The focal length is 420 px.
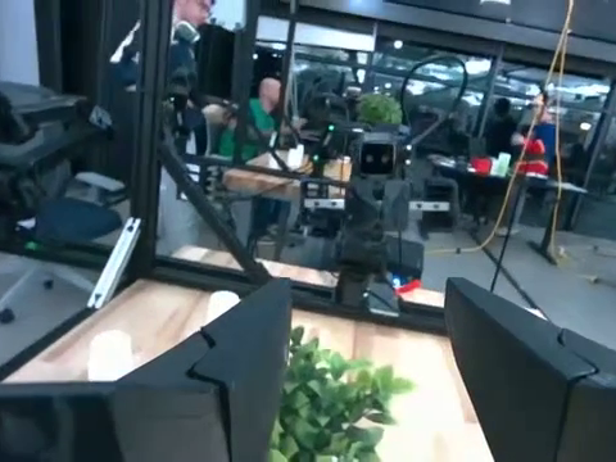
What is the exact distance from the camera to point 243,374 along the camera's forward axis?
0.214ft

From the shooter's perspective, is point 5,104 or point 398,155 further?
point 5,104

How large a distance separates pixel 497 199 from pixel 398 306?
369.4 cm

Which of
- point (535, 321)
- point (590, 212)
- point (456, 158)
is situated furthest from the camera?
point (590, 212)

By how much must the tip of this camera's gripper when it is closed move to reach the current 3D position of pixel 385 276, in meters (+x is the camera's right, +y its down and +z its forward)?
(0.117, 0.061, 0.605)

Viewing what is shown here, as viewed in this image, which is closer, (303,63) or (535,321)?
(535,321)

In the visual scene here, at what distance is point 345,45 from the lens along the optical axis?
4.302 metres

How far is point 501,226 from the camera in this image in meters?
3.926

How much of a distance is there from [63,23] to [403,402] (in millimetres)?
3789

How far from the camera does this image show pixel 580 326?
2.696 meters

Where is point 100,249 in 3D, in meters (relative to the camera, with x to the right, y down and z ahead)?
(-0.371, 0.033, 0.779)

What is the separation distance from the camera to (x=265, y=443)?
0.081 meters

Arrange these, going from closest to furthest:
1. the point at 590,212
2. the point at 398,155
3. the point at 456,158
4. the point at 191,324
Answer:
the point at 398,155
the point at 191,324
the point at 456,158
the point at 590,212

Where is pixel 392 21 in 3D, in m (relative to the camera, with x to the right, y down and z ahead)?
(0.874, -2.164, 4.197)

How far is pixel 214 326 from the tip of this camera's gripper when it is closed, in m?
0.047

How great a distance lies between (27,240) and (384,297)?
2.093ft

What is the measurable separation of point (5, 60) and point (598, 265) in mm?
5599

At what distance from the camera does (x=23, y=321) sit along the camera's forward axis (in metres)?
1.979

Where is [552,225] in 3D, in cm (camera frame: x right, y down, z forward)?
(261.4, -6.1, 423.0)

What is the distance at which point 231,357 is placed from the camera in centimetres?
6.5

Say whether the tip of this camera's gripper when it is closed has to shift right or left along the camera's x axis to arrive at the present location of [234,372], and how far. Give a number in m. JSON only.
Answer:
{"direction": "left", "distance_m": 0.030}

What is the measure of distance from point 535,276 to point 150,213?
3666mm

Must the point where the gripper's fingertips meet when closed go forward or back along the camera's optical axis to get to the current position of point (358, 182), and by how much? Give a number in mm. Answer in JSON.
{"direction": "forward", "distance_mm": 380}

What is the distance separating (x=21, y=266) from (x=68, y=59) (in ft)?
5.729

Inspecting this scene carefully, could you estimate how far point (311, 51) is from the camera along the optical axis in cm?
433.1

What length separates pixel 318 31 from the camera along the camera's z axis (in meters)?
4.320

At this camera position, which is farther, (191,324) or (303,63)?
(303,63)
